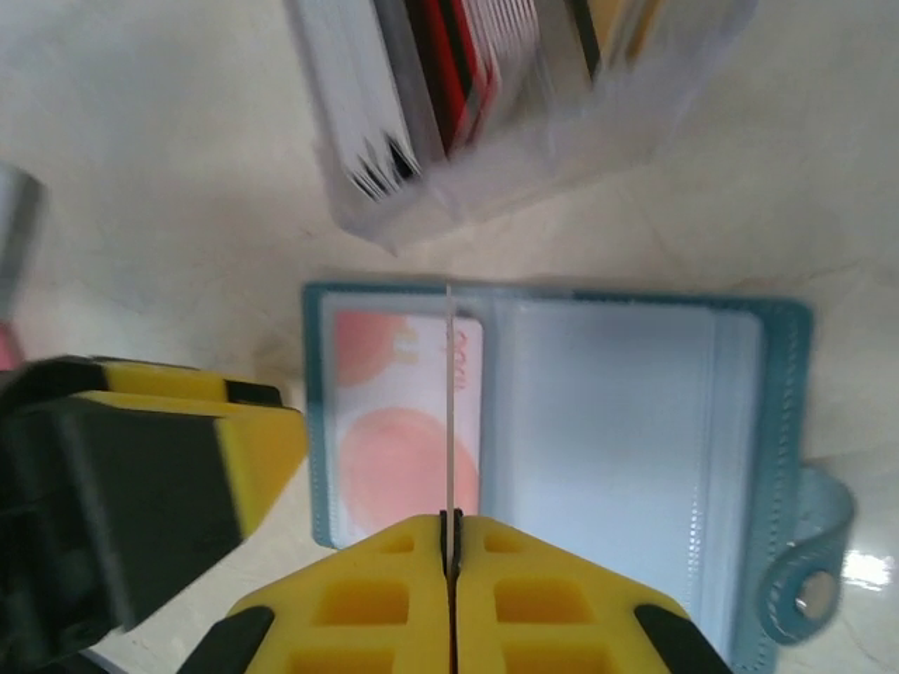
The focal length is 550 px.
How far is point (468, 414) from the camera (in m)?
0.18
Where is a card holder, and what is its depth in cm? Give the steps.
Location: (585, 365)
Endpoints: (480, 472), (845, 489)
Apparent size = √((845 − 480)² + (489 − 472)²) = 365 px
Actual size ≈ 9.8 cm
Distance = focal length × actual size ÷ apparent size = 550 × 9.8 ÷ 365 = 14.8 cm
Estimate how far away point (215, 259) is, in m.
0.24
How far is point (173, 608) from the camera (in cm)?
29.6
